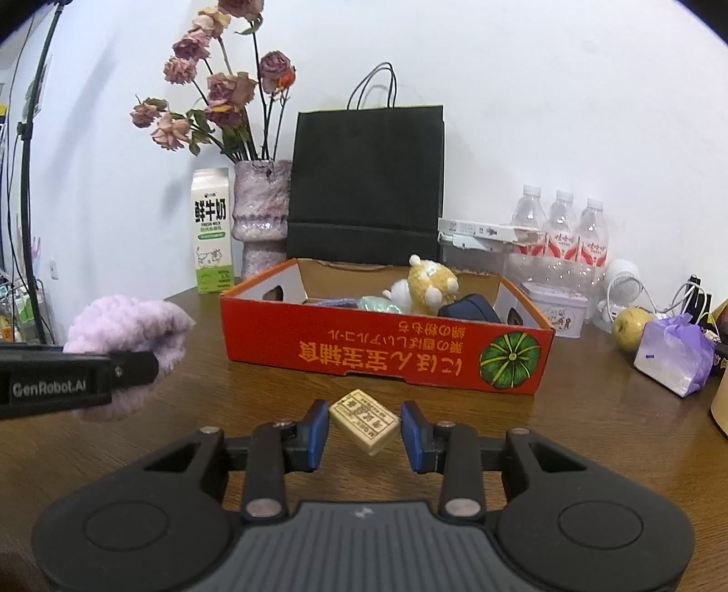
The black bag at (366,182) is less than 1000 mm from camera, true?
yes
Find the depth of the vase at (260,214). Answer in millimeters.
~540 mm
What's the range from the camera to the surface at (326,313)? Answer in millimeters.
~300 mm
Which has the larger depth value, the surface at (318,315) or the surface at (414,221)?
the surface at (414,221)
